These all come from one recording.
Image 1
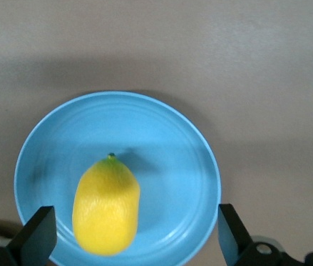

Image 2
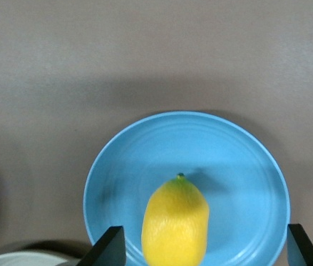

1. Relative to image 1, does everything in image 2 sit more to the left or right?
Right
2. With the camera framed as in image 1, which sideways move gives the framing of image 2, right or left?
Left
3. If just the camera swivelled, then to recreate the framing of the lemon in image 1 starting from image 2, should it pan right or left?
Right
